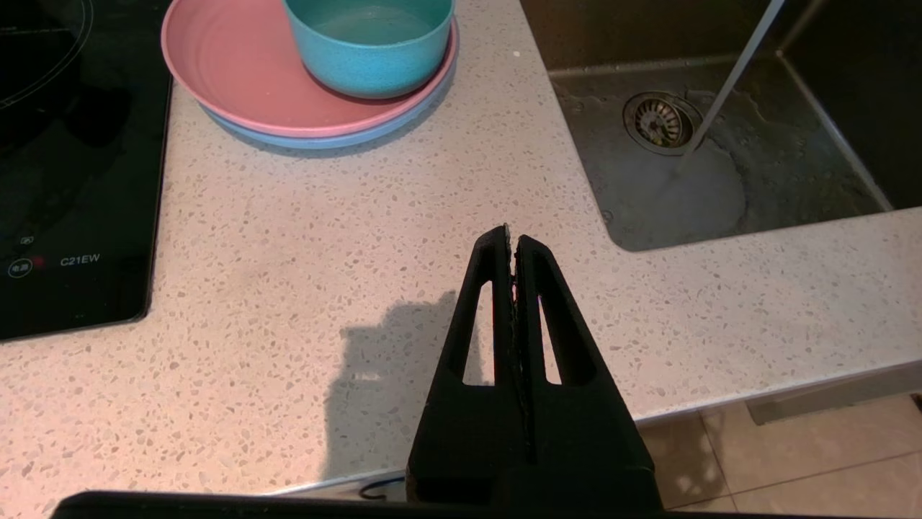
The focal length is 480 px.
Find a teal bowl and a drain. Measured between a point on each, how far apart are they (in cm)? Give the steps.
Teal bowl: at (354, 52), depth ≈ 29.2 cm
Drain: at (660, 116), depth ≈ 69.2 cm
Gap in the image plane ≈ 36.6 cm
Depth gap = 69.2 − 29.2 = 40.0 cm
Total distance = √(gap in the image plane² + depth gap²) = √(36.6² + 40.0²) = 54.2 cm
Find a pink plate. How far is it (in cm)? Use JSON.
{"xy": [232, 56], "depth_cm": 34.3}
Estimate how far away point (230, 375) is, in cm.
26.4
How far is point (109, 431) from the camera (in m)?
0.246
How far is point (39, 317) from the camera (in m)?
0.266
